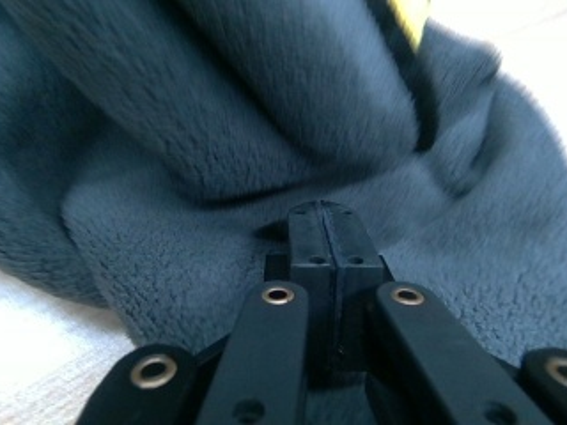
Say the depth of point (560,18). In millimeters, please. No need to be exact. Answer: 200 millimetres.
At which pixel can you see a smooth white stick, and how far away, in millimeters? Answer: I can't answer that: there isn't a smooth white stick in the photo.
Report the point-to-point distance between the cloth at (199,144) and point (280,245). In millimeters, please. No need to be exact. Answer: 36 millimetres.
